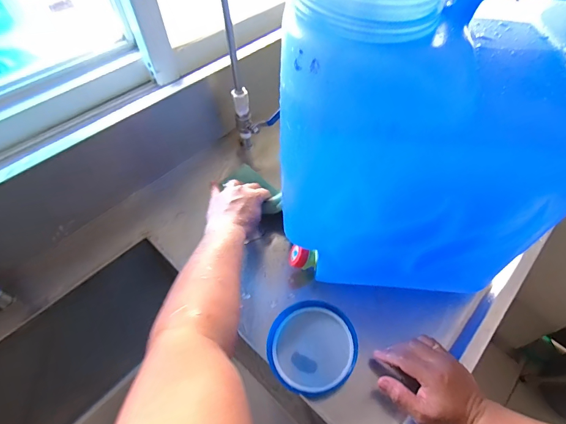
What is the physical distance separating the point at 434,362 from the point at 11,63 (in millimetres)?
849

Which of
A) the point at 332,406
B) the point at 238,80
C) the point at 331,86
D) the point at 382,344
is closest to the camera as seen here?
the point at 331,86

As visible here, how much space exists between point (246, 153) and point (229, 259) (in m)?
0.373

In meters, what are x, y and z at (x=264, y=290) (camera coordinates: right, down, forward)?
(-0.028, 0.126, 0.567)

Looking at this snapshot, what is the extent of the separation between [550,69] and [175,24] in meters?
0.568

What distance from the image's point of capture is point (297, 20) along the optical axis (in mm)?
257

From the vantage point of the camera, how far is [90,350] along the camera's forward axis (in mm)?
1042

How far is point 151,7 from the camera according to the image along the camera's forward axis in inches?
21.26

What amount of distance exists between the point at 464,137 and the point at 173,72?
51.7cm

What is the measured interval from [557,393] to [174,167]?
1463mm

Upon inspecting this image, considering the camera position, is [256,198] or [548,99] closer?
[548,99]

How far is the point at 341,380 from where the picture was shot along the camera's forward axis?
46.4 centimetres

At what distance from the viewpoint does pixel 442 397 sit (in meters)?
0.392

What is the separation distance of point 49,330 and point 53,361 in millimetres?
78

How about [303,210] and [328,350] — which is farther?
[328,350]

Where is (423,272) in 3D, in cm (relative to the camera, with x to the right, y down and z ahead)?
(18.3, 7.8, 43.7)

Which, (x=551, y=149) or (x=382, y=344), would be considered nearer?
(x=551, y=149)

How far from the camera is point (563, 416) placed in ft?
3.734

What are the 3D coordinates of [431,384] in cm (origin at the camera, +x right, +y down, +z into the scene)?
(17.8, 20.6, 39.9)

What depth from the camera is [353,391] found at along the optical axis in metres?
0.480

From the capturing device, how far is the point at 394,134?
26.8cm

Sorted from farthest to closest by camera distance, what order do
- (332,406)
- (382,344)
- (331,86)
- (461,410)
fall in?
(382,344)
(332,406)
(461,410)
(331,86)

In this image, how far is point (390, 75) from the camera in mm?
242
